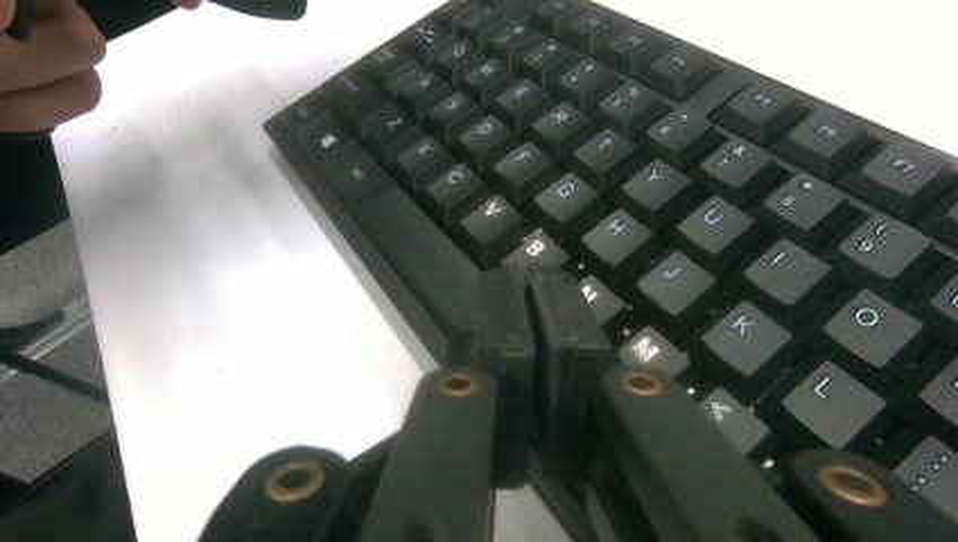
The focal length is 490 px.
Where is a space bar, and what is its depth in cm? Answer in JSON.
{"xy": [434, 267], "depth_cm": 13.5}
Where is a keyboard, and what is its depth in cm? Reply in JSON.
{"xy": [536, 134], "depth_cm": 15.2}
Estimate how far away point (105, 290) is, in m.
0.183
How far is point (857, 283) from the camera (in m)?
0.108
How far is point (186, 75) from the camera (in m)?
0.257
